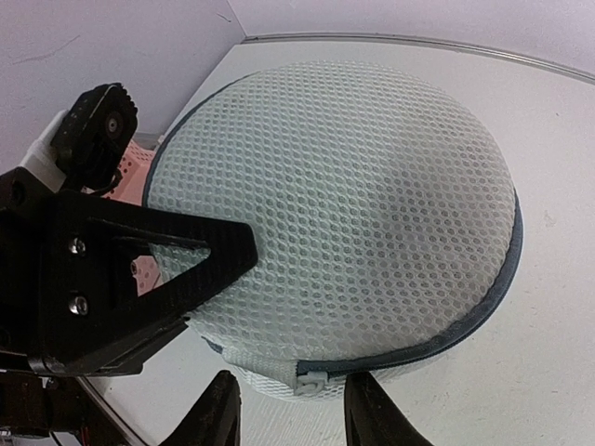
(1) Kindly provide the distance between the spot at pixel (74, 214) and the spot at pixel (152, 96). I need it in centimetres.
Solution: Roughly 53 centimeters in a straight line.
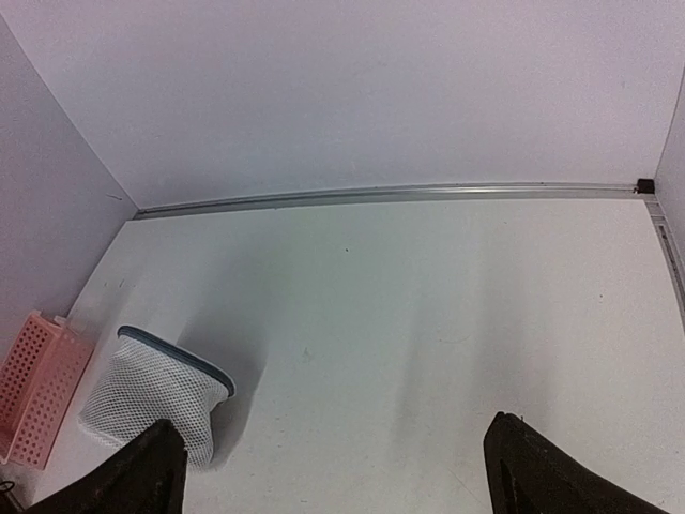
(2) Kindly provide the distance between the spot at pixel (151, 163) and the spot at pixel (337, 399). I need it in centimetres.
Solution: Roughly 66 centimeters in a straight line.
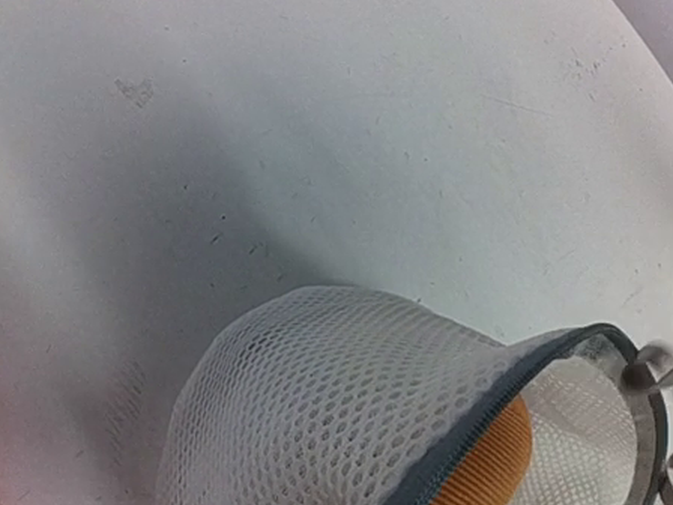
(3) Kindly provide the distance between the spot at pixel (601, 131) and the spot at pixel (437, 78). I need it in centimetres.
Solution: Roughly 16 centimeters in a straight line.
